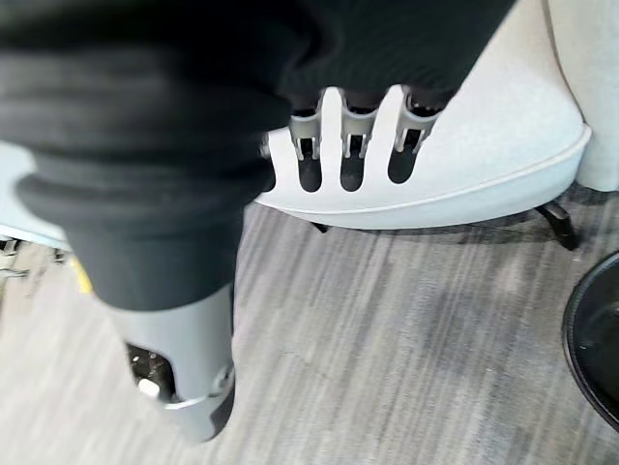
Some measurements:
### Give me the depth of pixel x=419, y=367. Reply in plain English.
I'd estimate 60.5 cm.

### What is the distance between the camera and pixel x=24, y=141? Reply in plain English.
I'd estimate 4.2 cm.

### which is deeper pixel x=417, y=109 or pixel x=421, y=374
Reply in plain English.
That would be pixel x=421, y=374.

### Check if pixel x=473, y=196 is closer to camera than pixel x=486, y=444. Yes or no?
Yes

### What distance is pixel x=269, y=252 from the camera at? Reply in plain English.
Looks like 101.4 cm.

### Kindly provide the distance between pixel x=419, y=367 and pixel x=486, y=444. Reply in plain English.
Around 15.3 cm, point to point.

